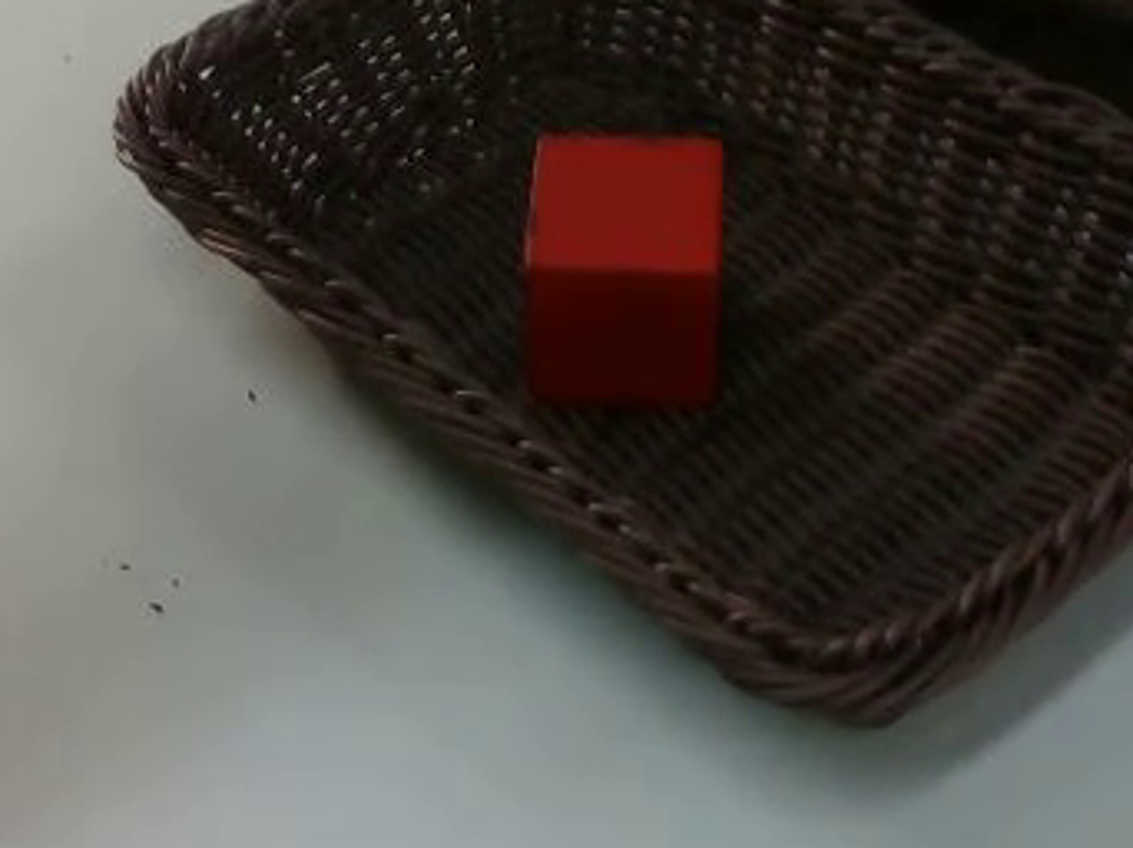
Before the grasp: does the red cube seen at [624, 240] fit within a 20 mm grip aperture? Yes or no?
no
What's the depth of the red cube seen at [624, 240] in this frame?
Around 496 mm.
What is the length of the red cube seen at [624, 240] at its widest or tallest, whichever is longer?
Around 68 mm long.
